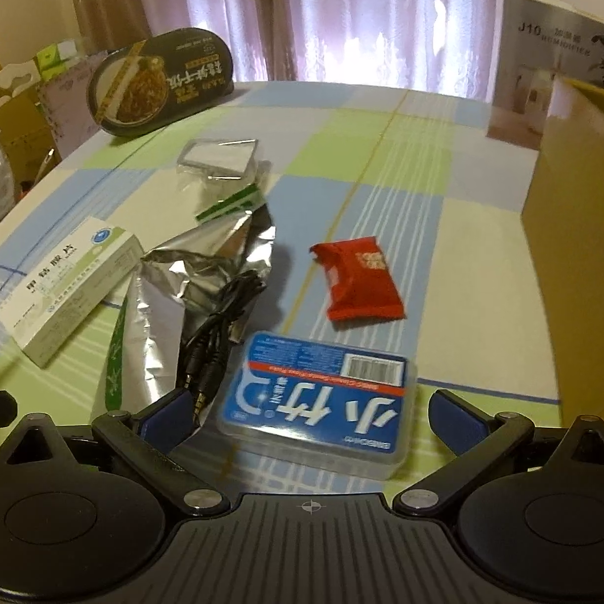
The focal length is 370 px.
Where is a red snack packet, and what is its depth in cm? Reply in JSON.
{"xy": [362, 286], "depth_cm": 21.4}
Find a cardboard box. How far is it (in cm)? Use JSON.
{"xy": [49, 303], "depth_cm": 21.2}
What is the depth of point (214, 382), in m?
0.165
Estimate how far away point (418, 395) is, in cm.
18.3
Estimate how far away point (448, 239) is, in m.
0.257
